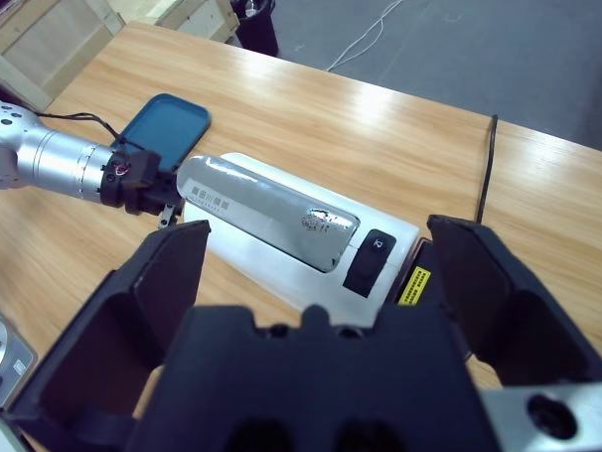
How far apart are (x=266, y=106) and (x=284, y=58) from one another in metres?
1.392

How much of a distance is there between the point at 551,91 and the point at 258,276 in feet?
5.626

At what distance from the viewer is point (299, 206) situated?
9.28 inches

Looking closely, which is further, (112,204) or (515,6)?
(515,6)

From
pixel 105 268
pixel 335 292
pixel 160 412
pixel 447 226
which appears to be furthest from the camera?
pixel 105 268

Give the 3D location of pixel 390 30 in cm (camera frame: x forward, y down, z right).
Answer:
(166.5, -109.8, 50.5)

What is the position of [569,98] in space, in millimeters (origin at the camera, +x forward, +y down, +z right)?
(1270, -577, 1213)

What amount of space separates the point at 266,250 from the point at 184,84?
592 mm

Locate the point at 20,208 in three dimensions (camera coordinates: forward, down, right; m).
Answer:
(0.633, -0.037, -0.588)

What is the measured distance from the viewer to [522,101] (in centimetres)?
131.5

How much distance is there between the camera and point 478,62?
145.3 cm

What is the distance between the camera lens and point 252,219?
0.785ft

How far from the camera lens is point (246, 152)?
1.829 feet

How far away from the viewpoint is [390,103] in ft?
1.733

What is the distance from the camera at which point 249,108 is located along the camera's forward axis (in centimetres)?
59.8

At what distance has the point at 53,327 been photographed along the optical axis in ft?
1.638

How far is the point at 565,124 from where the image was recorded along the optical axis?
4.026 ft

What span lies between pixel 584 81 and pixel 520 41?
37.4 centimetres

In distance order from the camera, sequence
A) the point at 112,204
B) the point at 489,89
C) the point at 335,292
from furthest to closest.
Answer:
1. the point at 489,89
2. the point at 112,204
3. the point at 335,292

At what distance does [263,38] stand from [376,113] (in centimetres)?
142.9

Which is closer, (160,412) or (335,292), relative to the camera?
(160,412)

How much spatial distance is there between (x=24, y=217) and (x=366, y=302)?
2.445 feet

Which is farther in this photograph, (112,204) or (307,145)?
(307,145)
